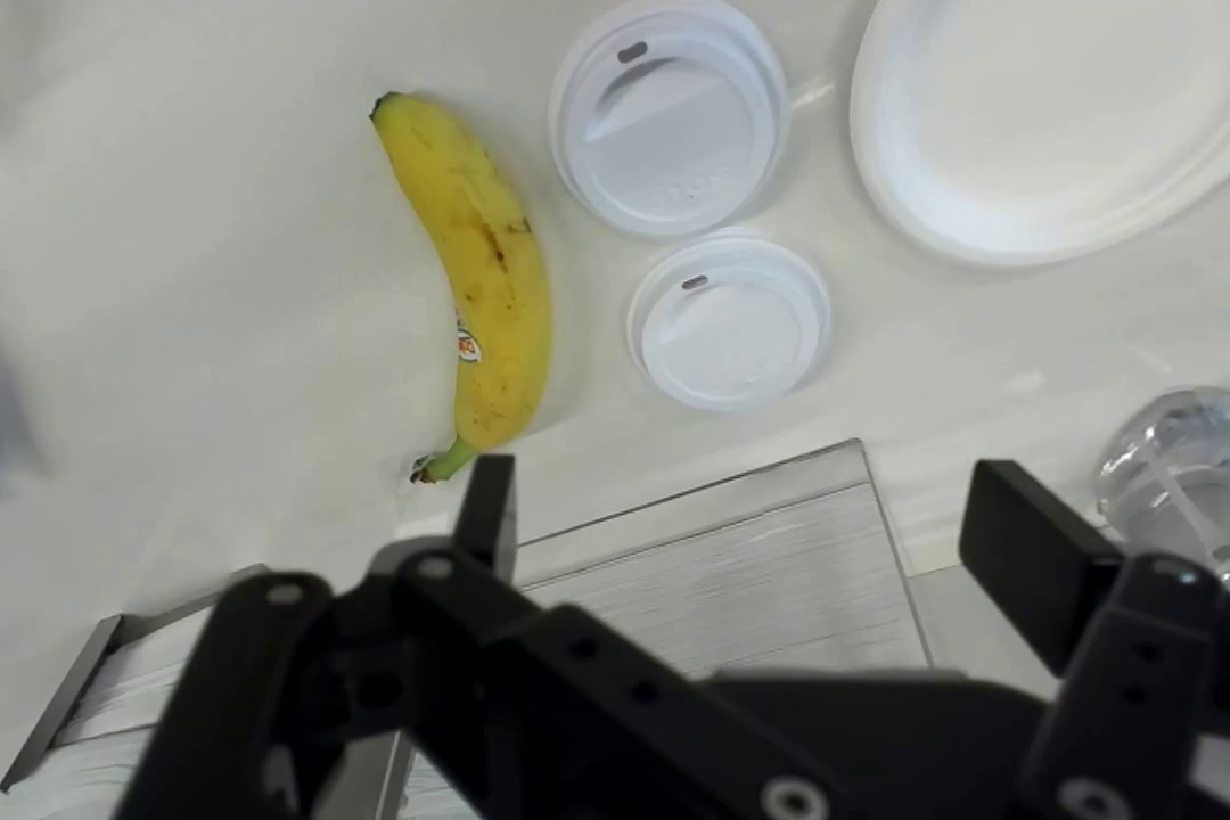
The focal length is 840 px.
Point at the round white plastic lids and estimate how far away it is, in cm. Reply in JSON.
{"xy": [669, 131], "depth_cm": 30.6}
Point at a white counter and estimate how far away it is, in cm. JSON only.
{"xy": [234, 251], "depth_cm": 35.9}
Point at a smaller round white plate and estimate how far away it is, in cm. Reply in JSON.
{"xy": [1071, 113], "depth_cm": 30.5}
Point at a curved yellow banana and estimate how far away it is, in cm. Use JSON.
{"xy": [495, 273], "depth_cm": 33.0}
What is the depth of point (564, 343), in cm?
38.1
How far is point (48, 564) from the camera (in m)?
0.491
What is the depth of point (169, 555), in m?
0.481
